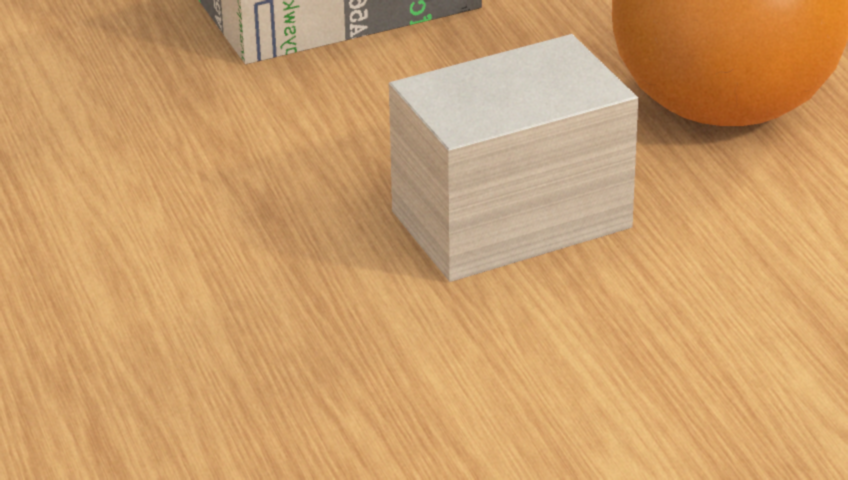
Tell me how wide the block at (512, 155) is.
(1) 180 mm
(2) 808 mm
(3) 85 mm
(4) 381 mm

(3)

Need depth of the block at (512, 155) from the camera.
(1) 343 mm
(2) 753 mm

(2)

